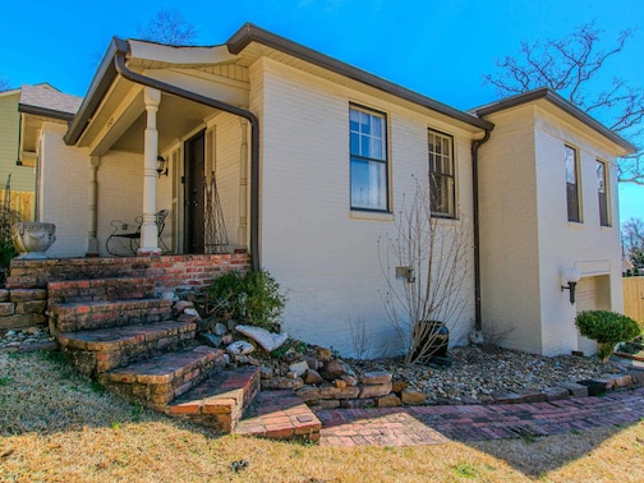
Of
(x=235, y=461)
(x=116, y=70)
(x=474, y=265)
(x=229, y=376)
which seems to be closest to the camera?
(x=235, y=461)

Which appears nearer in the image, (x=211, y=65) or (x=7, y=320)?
(x=7, y=320)

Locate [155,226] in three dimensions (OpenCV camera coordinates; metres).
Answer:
(-2.04, -0.18, 5.02)

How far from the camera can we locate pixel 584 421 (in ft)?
13.6

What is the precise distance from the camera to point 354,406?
4.14 m

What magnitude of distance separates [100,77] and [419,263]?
204 inches

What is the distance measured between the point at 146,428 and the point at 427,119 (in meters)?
6.47

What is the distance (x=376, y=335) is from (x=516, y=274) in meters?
3.06

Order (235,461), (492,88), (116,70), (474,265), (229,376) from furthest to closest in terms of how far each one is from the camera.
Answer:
(492,88) → (474,265) → (116,70) → (229,376) → (235,461)

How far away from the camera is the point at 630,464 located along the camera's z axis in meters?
3.12

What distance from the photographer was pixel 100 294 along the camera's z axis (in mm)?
4313

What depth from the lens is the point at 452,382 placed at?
509 cm

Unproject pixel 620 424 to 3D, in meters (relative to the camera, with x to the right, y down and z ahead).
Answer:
(3.10, 1.90, 4.06)

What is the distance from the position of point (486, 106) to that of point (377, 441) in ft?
22.6

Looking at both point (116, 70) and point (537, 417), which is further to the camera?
point (116, 70)

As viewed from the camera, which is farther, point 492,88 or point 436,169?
point 492,88

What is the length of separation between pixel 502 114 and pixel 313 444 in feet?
22.8

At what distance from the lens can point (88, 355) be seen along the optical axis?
10.7 feet

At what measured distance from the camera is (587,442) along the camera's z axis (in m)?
3.48

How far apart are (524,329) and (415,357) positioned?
8.33 ft

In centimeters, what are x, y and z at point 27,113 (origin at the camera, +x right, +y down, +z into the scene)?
(-526, -230, 739)

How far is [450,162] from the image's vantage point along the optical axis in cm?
772

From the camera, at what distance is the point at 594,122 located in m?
8.34
